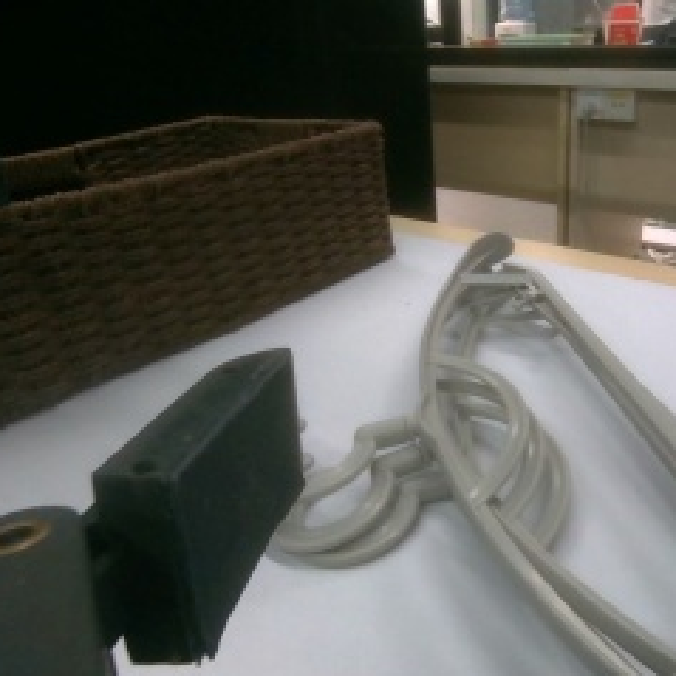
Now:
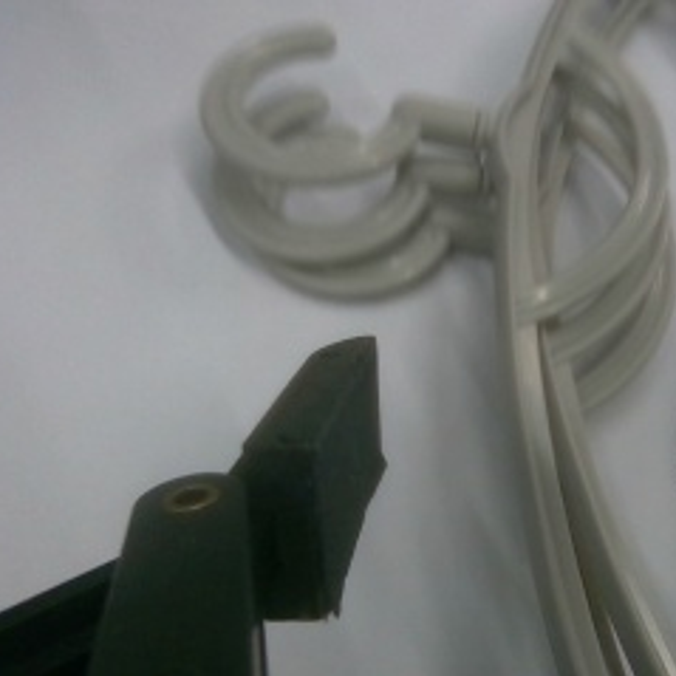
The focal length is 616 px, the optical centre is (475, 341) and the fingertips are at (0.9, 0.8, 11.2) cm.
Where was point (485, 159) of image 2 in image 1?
[418, 441]
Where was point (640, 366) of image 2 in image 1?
[566, 513]
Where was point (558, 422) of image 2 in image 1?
[526, 548]
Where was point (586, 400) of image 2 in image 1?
[541, 539]
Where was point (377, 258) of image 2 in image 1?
[372, 530]
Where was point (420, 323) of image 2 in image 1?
[420, 555]
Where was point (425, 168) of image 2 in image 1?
[386, 461]
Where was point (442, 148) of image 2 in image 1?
[391, 447]
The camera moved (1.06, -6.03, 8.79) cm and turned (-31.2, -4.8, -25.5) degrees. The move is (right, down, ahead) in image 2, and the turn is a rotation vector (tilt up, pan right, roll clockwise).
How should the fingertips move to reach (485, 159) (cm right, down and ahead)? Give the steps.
Match in image 1: (418, 441)
Lens distortion: small
With the camera's turn undone = (418, 441) rotated by (31.2, 4.8, 25.5) degrees = (506, 79)
Parallax in y = 79 - 159 = -80 px
Pixels from centre = 79 - 341 = -262 px
Depth = (focal length * move down - pixels from centre * move ahead) / parallax = (616 * (-6.03) - (-262) * 8.79) / (-80) = (-3714.48 - (-2302.98)) / (-80) = -1411.5 / (-80) = 17.6 cm
Right of the camera = (x - centre x) * depth / focal length = (485 - 475) * 17.6 / 616 = 0.3 cm
Down from the camera = (y - centre y) * depth / focal length = (159 - 341) * 17.6 / 616 = -5.2 cm
Offset = (right, down, depth) - fingertips = (0.3, -5.2, 17.6) - (0.9, 0.8, 11.2) = (-0.6, -6.0, 6.4) cm
Is that point where the fingertips would close? no
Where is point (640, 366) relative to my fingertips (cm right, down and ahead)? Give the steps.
Match in image 1: (566, 513)
Lens distortion: small
With the camera's turn undone = (566, 513) rotated by (31.2, 4.8, 25.5) degrees = (609, 215)
Parallax in y = 215 - 366 = -151 px
Pixels from centre = 215 - 341 = -126 px
Depth = (focal length * move down - pixels from centre * move ahead) / parallax = (616 * (-6.03) - (-126) * 8.79) / (-151) = (-3714.48 - (-1107.54)) / (-151) = -2606.94 / (-151) = 17.3 cm
Right of the camera = (x - centre x) * depth / focal length = (640 - 475) * 17.3 / 616 = 4.6 cm
Down from the camera = (y - centre y) * depth / focal length = (366 - 341) * 17.3 / 616 = 0.7 cm
Offset = (right, down, depth) - fingertips = (4.6, 0.7, 17.3) - (0.9, 0.8, 11.2) = (3.7, -0.1, 6.1) cm
Is that point where the fingertips would close? no
